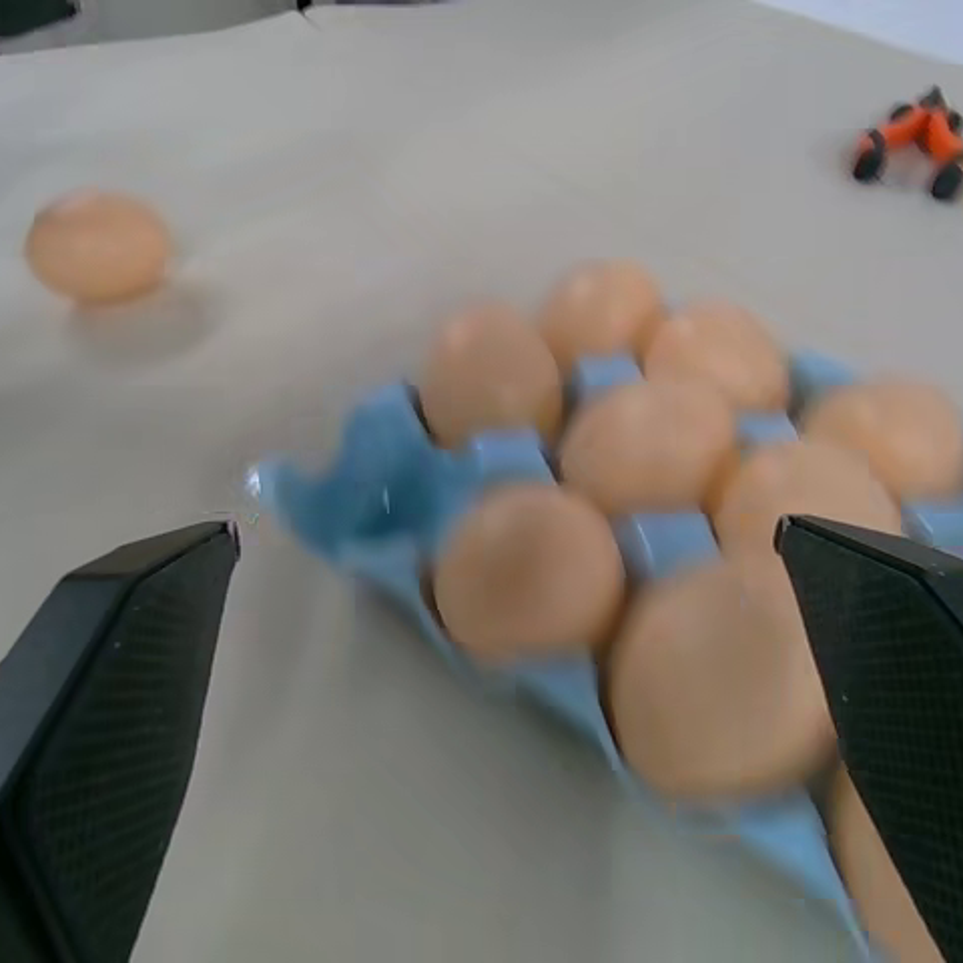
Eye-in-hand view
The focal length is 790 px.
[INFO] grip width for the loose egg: 2.0 in.
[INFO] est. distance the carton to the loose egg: 6.2 in.
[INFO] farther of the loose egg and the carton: The loose egg.
